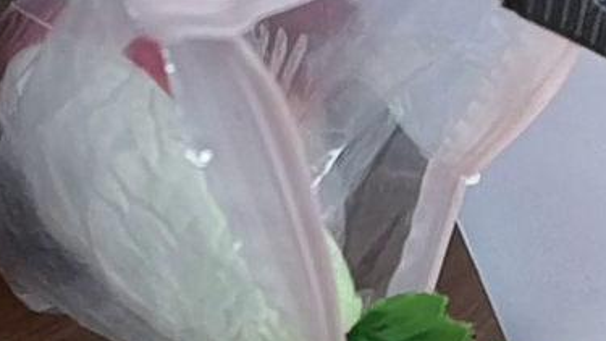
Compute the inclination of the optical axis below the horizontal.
40°
